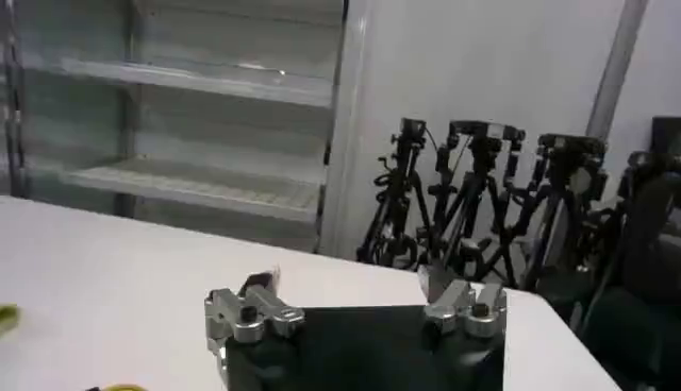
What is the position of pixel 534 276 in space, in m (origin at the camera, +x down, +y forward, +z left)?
(0.245, 1.149, -0.624)

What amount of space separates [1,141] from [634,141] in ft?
8.112

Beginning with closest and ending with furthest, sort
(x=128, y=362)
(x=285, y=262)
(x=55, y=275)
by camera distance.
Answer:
(x=128, y=362) < (x=55, y=275) < (x=285, y=262)

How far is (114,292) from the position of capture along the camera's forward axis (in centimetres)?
44.5

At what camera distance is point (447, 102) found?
1536mm

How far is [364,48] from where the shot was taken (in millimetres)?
1505

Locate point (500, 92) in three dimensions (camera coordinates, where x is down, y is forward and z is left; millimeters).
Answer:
(-472, 1514, -674)

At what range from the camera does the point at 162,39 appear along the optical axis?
4.728 ft

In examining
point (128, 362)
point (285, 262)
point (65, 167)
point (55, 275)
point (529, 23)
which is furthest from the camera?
point (529, 23)

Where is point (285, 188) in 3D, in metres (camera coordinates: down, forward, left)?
(-0.052, 1.363, 0.227)

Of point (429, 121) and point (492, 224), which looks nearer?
point (492, 224)

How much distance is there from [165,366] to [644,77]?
1932 millimetres

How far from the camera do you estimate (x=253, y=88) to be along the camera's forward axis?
1044mm

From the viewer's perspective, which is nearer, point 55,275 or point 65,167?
point 55,275

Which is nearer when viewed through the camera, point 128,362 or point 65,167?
point 128,362

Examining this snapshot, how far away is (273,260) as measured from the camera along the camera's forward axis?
1.964 ft

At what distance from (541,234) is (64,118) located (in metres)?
1.668

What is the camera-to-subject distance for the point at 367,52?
1508mm

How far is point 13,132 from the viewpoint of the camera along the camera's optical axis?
106.8cm

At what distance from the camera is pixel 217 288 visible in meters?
0.490

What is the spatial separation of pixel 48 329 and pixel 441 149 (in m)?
1.063

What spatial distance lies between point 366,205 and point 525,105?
2.676 ft

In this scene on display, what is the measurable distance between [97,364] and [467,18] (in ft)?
5.371
